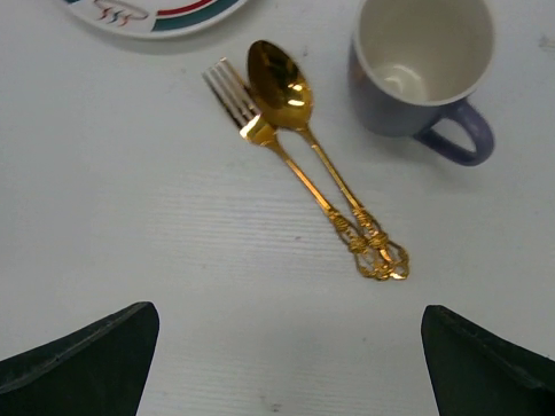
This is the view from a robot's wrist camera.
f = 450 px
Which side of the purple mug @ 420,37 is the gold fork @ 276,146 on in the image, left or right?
left

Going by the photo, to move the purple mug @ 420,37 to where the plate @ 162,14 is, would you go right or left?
left

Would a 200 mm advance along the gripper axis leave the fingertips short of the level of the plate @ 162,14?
yes

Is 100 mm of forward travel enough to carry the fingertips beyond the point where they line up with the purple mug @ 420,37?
no

